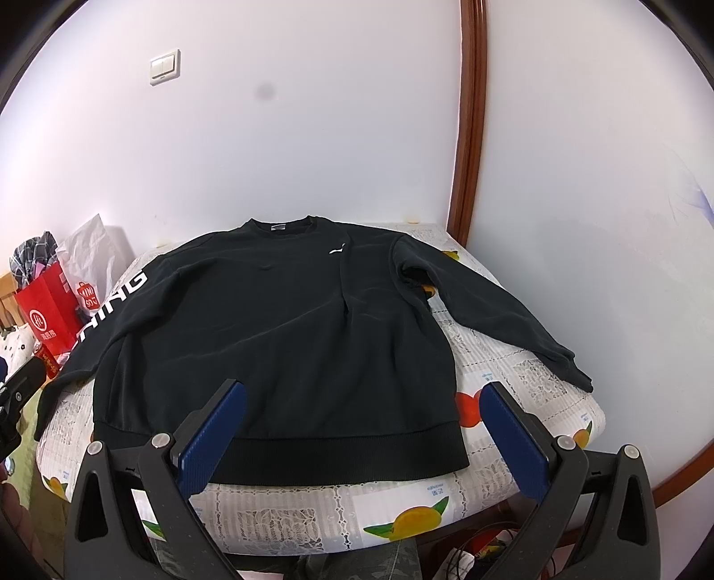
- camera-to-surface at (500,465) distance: 0.232 meters.
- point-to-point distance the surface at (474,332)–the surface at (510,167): 0.491 meters.
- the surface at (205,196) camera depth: 0.615 meters.
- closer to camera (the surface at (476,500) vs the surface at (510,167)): The surface at (476,500).
